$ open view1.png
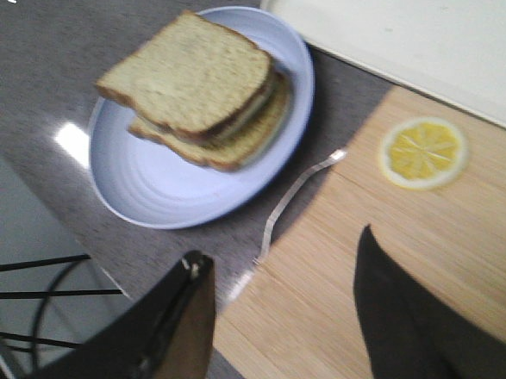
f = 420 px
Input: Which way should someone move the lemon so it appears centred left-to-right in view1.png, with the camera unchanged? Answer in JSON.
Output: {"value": "left"}
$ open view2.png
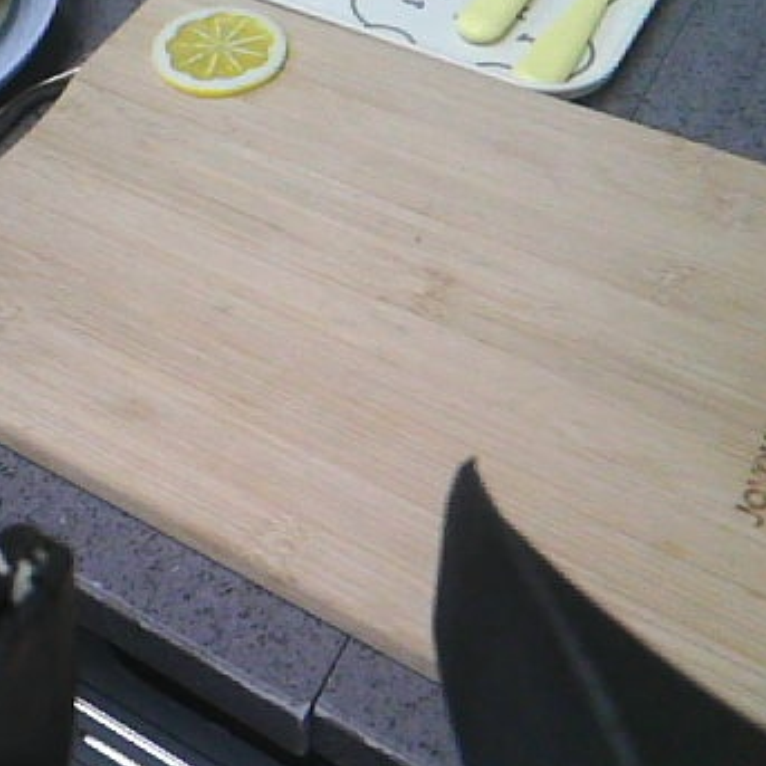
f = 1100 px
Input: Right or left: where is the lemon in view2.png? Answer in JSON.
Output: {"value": "left"}
